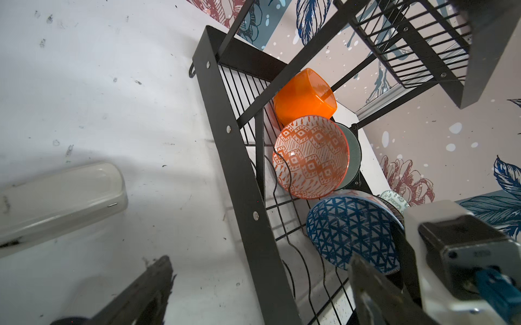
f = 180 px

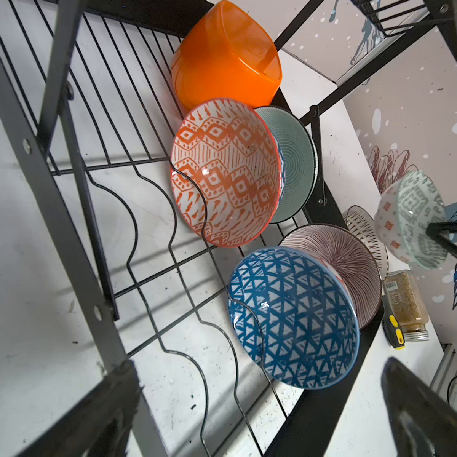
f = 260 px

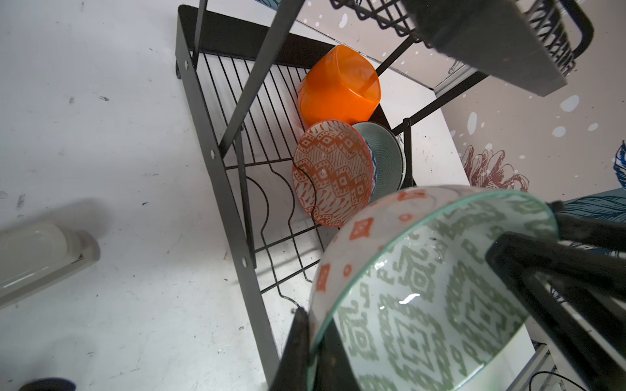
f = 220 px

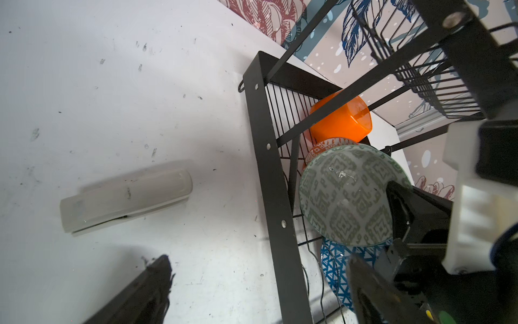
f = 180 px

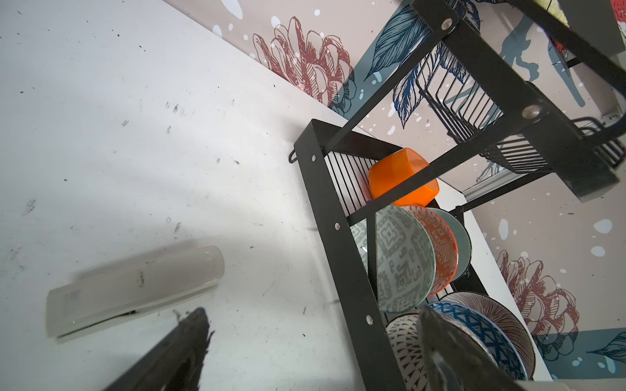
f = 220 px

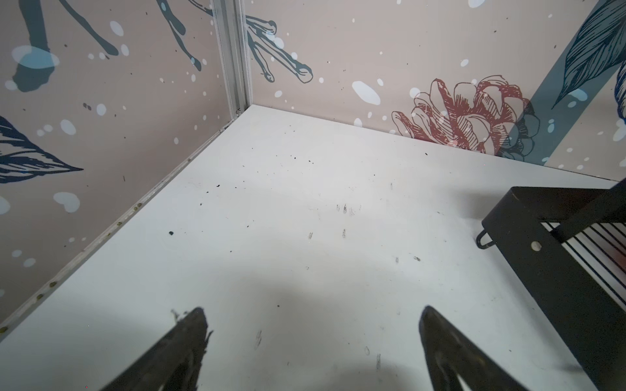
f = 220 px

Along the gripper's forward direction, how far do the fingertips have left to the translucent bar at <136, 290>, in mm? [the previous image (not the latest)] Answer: 43 mm
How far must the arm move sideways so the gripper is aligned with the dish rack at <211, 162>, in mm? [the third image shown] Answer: left 95 mm
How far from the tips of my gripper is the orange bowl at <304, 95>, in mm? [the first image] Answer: 281 mm
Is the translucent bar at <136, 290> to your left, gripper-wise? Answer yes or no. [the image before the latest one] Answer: yes
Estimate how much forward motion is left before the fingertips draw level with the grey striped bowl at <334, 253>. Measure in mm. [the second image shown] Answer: 168 mm
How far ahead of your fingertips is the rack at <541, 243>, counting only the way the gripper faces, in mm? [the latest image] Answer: 85 mm
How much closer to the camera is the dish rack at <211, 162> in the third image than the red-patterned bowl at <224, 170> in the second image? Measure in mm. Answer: 54 mm
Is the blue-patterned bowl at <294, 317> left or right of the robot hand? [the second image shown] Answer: right
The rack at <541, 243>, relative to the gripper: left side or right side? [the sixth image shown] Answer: right
